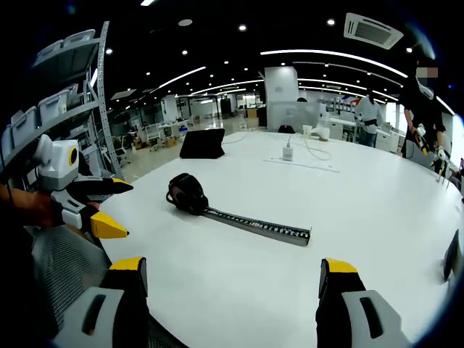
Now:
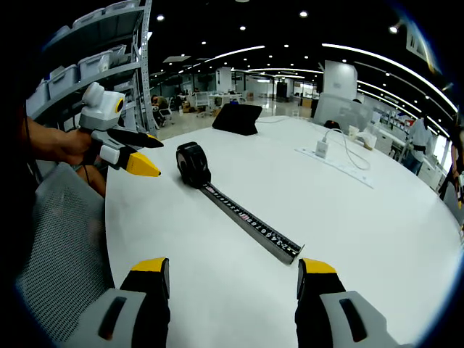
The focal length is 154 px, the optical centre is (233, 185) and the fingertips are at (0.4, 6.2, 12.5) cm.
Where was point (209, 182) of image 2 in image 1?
[207, 206]
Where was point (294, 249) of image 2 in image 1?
[305, 232]
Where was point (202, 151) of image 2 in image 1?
[196, 179]
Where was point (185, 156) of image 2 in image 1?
[181, 188]
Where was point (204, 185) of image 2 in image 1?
[205, 211]
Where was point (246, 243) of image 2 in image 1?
[263, 243]
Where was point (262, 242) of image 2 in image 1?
[278, 238]
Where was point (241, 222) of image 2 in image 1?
[254, 229]
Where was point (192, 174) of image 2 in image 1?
[191, 203]
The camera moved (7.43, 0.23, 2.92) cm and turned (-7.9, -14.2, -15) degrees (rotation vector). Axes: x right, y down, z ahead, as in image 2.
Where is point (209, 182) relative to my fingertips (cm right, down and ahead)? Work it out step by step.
Match in image 1: (207, 206)
Lens distortion: small
Without the rotation = (207, 206) rotated by (7.9, 14.2, 15) degrees = (243, 182)
Shift in x = 243 − 209 = 34 px
Pixels from centre = 243 − 233 = 10 px
Depth = (focal length × move right − pixels from centre × move ahead) ÷ shift = (154 × 7.43 − 10 × 2.92) ÷ 34 = (1144.22 − 29.2) ÷ 34 = 1115.02 ÷ 34 = 32.8 cm
Right of the camera ≈ -5.3 cm
Down from the camera ≈ -0.6 cm
From the fingertips = (right, down, depth) − fingertips = (-5.3, -0.6, 32.8) − (0.4, 6.2, 12.5) = (-5.7, -6.8, 20.3) cm
If I closed now, would that point be between the fingertips? no
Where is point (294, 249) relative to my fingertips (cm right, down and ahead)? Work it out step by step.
Match in image 1: (305, 232)
Lens distortion: large, but it has little effect on this depth
Without the rotation = (305, 232) rotated by (7.9, 14.2, 15) degrees = (339, 239)
Shift in x = 339 − 294 = 45 px
Pixels from centre = 339 − 233 = 106 px
Depth = (focal length × move right − pixels from centre × move ahead) ÷ shift = (154 × 7.43 − 106 × 2.92) ÷ 45 = (1144.22 − 309.52) ÷ 45 = 834.7 ÷ 45 = 18.5 cm
Right of the camera ≈ 8.2 cm
Down from the camera ≈ 8.7 cm
From the fingertips = (right, down, depth) − fingertips = (8.2, 8.7, 18.5) − (0.4, 6.2, 12.5) = (7.8, 2.5, 6.0) cm
If I closed now, would that point be between the fingertips? no
